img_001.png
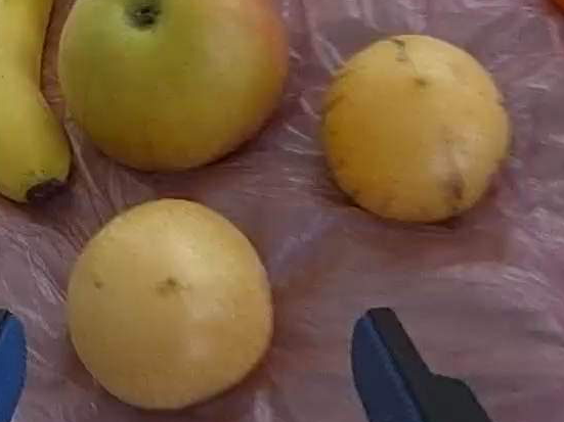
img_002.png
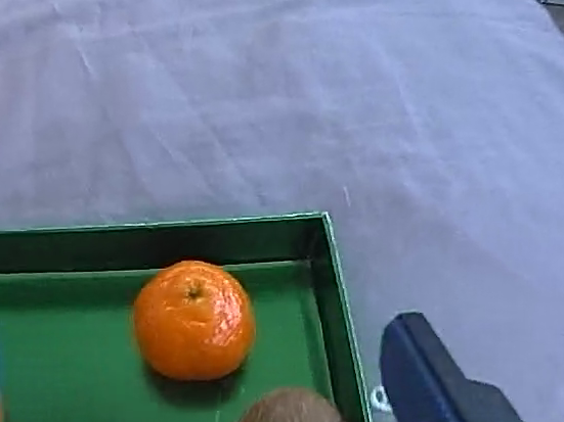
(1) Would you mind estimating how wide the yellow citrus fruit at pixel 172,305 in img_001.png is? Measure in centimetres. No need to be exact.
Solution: 5 cm.
